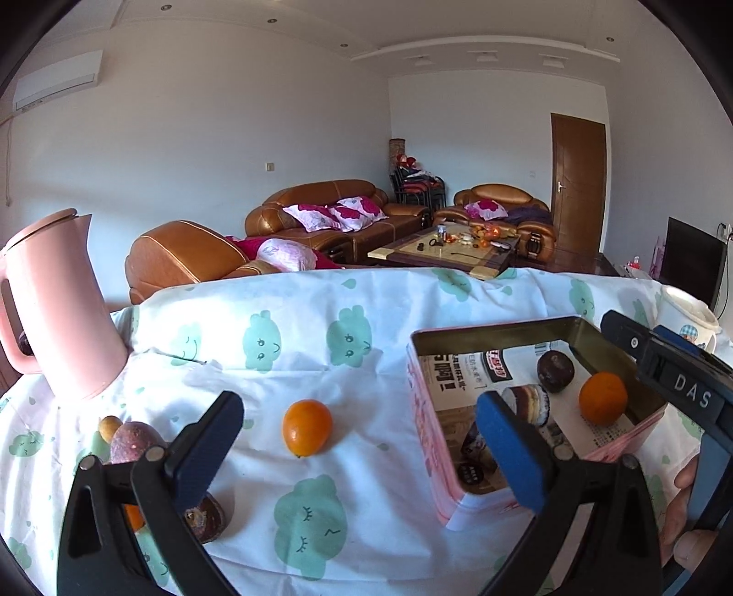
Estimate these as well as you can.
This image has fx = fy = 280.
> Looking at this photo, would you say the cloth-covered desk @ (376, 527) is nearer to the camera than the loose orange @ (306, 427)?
Yes.
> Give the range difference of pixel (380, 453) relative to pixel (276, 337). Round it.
-10 centimetres.
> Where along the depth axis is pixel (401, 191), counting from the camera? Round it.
383 centimetres.
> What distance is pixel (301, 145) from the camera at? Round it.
268 centimetres.
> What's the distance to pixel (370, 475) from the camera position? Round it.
16 centimetres.
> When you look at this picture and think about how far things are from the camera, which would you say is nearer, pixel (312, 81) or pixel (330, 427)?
Pixel (330, 427).
